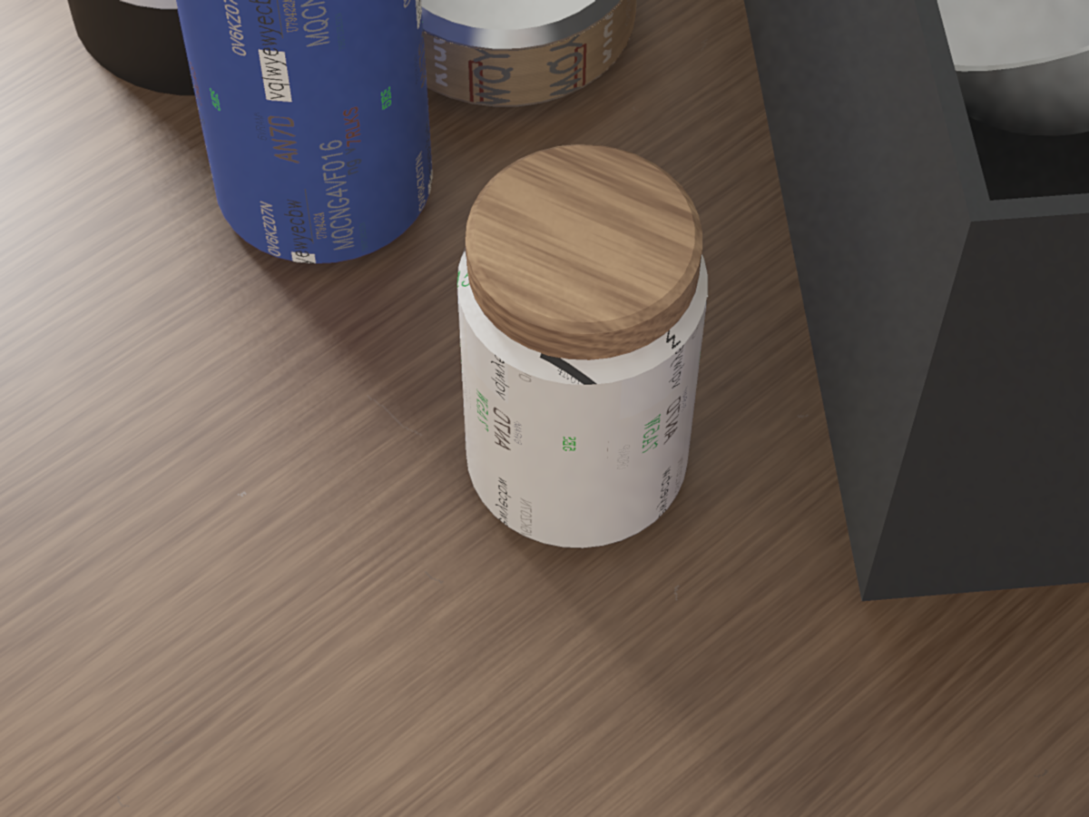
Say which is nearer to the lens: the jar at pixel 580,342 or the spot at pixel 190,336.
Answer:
jar at pixel 580,342
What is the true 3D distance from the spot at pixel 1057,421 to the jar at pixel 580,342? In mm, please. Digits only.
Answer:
116
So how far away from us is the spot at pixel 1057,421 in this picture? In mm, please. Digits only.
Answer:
502
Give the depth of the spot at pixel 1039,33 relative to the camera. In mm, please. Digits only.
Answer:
633
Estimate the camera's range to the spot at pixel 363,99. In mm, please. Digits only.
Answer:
573
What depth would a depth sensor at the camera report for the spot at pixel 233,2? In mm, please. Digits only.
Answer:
536
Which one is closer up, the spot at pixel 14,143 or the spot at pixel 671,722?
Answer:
spot at pixel 671,722
